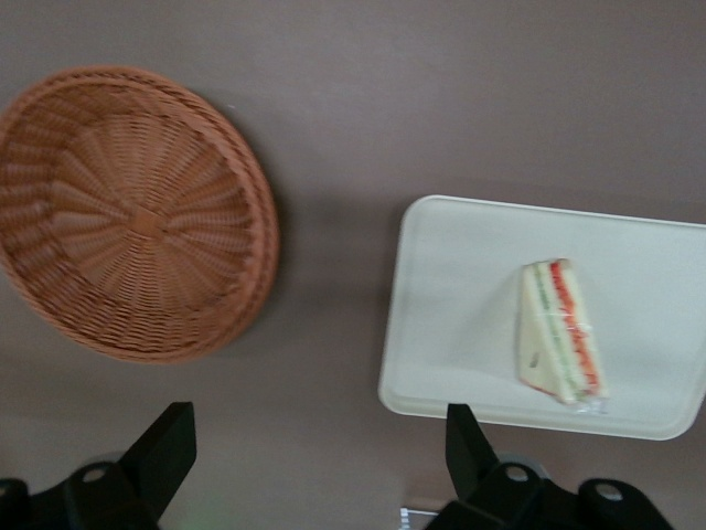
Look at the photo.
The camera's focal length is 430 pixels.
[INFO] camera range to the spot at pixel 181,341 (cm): 46.6
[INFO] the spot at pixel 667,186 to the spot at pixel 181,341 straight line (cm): 53.6
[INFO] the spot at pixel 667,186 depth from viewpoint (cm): 43.3
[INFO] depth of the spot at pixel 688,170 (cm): 42.8
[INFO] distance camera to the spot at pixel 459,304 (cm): 48.2
